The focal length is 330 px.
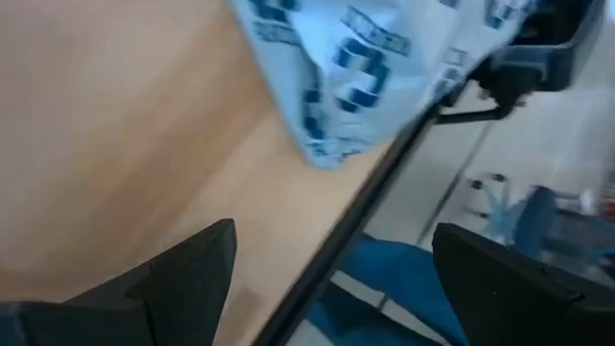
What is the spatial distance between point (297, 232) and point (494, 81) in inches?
5.16

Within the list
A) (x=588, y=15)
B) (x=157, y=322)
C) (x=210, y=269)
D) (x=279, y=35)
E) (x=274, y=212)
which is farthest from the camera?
(x=588, y=15)

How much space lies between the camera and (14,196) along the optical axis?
0.076m

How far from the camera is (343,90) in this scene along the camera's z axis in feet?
0.368

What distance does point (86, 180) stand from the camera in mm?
84

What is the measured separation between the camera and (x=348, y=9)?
101 mm

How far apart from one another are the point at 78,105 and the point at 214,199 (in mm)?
46

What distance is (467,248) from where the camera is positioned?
8.6 centimetres

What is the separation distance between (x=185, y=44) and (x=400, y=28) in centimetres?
6.5

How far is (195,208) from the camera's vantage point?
4.16 inches

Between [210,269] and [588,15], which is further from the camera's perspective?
[588,15]

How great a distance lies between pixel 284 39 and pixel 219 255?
0.224ft

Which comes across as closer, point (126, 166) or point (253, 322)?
point (126, 166)

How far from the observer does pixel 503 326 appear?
73 millimetres

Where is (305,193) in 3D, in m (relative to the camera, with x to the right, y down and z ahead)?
(-0.001, 0.009, 0.135)

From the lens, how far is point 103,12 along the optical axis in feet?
0.258

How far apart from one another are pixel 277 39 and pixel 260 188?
0.051 m

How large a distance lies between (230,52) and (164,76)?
0.022 m

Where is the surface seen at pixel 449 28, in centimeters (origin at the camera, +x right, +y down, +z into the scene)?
(4.9, -5.0, 11.4)

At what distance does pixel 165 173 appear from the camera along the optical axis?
97 mm

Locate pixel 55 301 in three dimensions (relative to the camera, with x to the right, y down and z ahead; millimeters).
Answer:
(-67, 34, 86)

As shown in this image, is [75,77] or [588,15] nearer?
[75,77]

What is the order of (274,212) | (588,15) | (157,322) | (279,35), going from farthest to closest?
(588,15) → (274,212) → (279,35) → (157,322)
